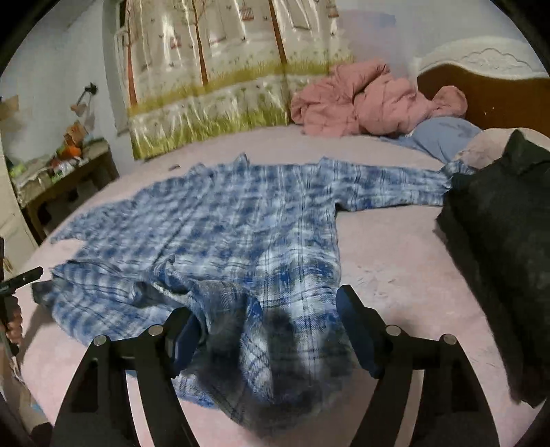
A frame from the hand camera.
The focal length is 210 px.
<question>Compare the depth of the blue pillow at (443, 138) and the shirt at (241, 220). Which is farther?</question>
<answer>the blue pillow</answer>
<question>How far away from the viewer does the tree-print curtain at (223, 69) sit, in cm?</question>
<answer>97.0 cm</answer>
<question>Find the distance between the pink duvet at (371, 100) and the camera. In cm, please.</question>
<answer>63.1 cm</answer>
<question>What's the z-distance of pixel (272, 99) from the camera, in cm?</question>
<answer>104.8 cm</answer>
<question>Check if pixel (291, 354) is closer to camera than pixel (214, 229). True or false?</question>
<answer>true</answer>
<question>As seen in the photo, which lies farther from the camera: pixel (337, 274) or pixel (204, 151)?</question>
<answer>pixel (204, 151)</answer>
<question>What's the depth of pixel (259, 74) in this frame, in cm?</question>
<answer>95.8 cm</answer>
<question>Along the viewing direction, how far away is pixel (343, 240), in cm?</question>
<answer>25.9 cm</answer>
